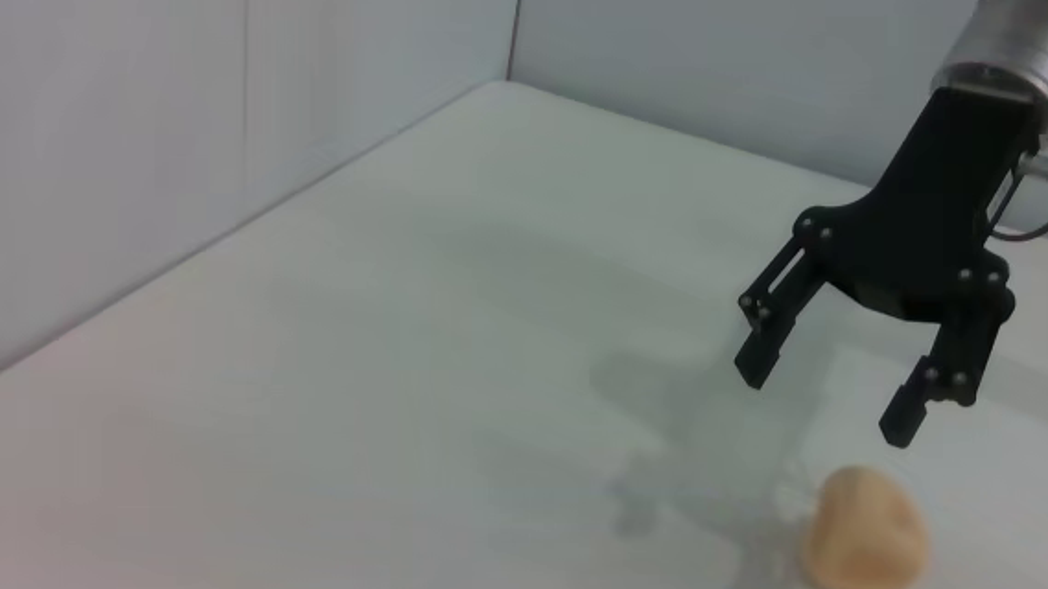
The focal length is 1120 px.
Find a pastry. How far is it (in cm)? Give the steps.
Location: (866, 532)
Opposite edges: (810, 517), (926, 559)
Size in the image = √((926 − 810)² + (559 − 517)²) = 123 px
True size ≈ 5.3 cm
Depth = focal length × true size / size in the image = 1120 × 5.3 / 123 = 48.3 cm
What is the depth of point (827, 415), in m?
0.633
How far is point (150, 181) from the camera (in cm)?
57.5
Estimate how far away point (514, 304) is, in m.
0.670
